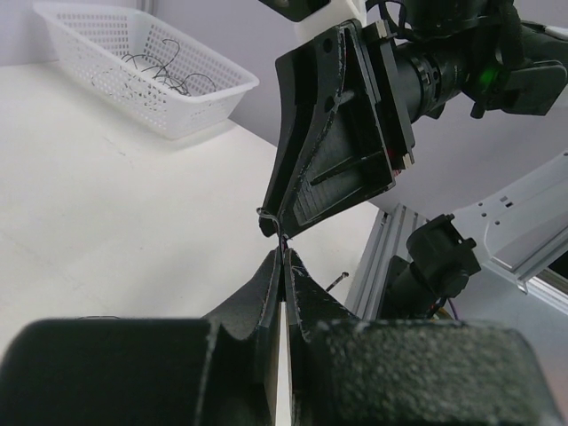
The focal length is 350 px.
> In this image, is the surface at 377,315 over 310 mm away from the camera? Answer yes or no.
Yes
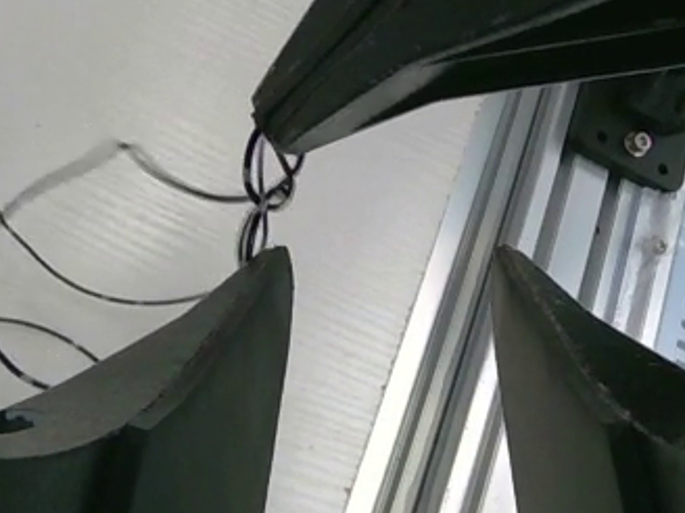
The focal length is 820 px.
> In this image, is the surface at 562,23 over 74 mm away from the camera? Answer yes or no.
Yes
